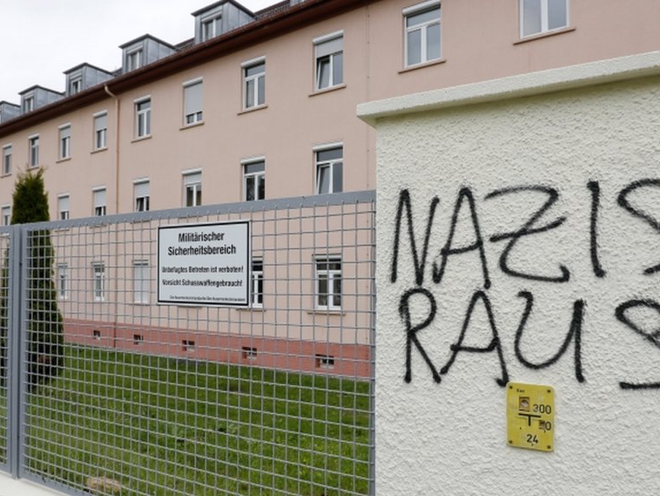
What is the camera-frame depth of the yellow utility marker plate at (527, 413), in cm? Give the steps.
Opposite edges: (530, 383), (530, 450)
Actual size across the view ≈ 23.3 cm
Size in pixels = 450 - 383 = 67 px
Focal length ≈ 590 px
Distance = focal length * actual size / size in pixels = 590 * 23.3 / 67 = 205.2 cm
